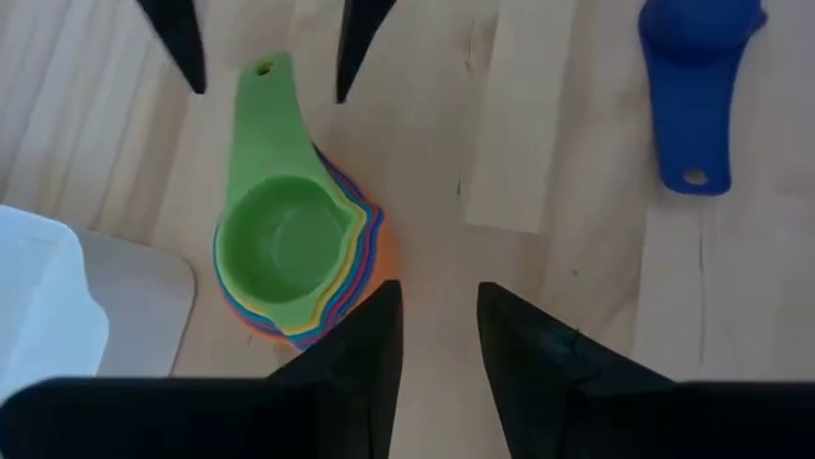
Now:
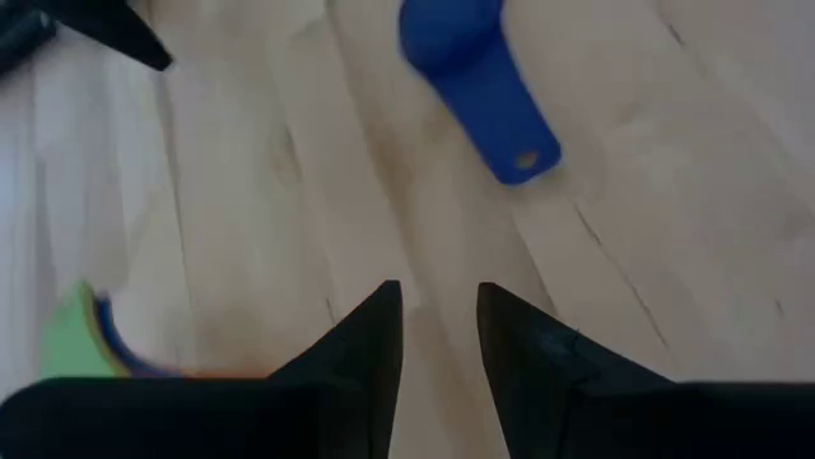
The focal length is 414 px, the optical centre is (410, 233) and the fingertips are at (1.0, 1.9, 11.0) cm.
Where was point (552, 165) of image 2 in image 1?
[714, 193]
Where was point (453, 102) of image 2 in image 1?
[656, 89]
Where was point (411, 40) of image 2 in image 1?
[660, 12]
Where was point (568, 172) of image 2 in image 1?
[715, 204]
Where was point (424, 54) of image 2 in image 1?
[663, 32]
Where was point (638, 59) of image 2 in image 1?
out of view
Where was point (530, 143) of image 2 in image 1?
[705, 166]
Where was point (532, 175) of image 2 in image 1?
[693, 193]
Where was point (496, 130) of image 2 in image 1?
[682, 137]
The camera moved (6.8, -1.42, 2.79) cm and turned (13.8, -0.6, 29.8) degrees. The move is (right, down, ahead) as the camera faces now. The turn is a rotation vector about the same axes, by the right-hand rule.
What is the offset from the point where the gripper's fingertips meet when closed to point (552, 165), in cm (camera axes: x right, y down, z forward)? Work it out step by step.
Same point in image 1: (714, 193)
Lens distortion: small
Corrected for the turn = (714, 193) rotated by (-13.8, 0.6, -29.8) degrees = (675, 145)
Shift in x = 675 - 552 = 123 px
Pixels from centre = 675 - 410 = 265 px
Depth = (focal length * move right - pixels from centre * move ahead) / shift = (414 * 6.8 - 265 * 2.79) / 123 = (2815.2 - 739.35) / 123 = 2075.85 / 123 = 16.9 cm
Right of the camera = (x - centre x) * depth / focal length = (552 - 410) * 16.9 / 414 = 5.8 cm
Down from the camera = (y - centre y) * depth / focal length = (165 - 233) * 16.9 / 414 = -2.8 cm
From the fingertips = (right, down, depth) - fingertips = (5.8, -2.8, 16.9) - (1.0, 1.9, 11.0) = (4.8, -4.7, 5.9) cm
Between the fingers? no
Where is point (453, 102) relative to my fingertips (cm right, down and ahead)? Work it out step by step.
Same point in image 1: (656, 89)
Lens distortion: small
Corrected for the turn = (656, 89) rotated by (-13.8, 0.6, -29.8) degrees = (569, 95)
Shift in x = 569 - 453 = 116 px
Pixels from centre = 569 - 410 = 159 px
Depth = (focal length * move right - pixels from centre * move ahead) / shift = (414 * 6.8 - 159 * 2.79) / 116 = (2815.2 - 443.61) / 116 = 2371.59 / 116 = 20.4 cm
Right of the camera = (x - centre x) * depth / focal length = (453 - 410) * 20.4 / 414 = 2.1 cm
Down from the camera = (y - centre y) * depth / focal length = (102 - 233) * 20.4 / 414 = -6.5 cm
From the fingertips = (right, down, depth) - fingertips = (2.1, -6.5, 20.4) - (1.0, 1.9, 11.0) = (1.1, -8.4, 9.4) cm
Between the fingers? no
